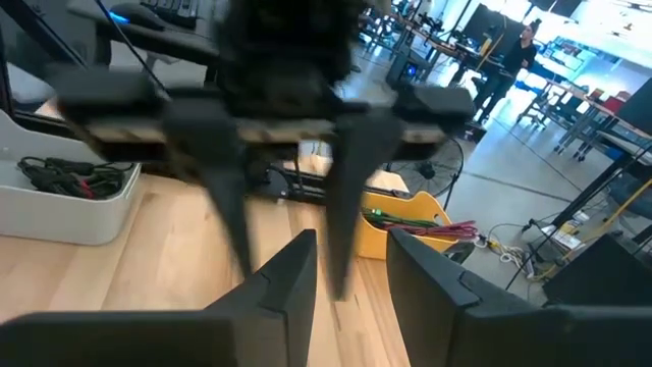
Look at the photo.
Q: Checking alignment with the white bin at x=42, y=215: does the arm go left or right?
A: Left.
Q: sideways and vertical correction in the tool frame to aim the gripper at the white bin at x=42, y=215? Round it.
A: Left by 31 cm, then down by 10 cm.
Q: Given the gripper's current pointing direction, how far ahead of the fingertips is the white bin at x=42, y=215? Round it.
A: Roughly 22 cm.
